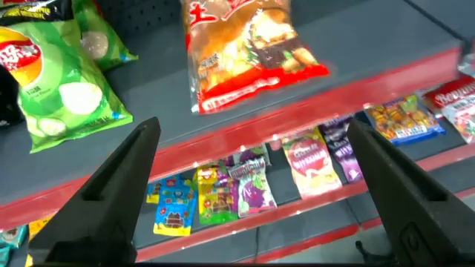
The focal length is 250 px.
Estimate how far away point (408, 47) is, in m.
0.311
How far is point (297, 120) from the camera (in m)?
0.314
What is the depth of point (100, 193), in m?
0.084
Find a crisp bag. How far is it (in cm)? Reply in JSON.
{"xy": [251, 56], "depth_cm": 30.1}
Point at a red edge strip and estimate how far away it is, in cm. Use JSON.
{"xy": [283, 252], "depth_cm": 94.5}
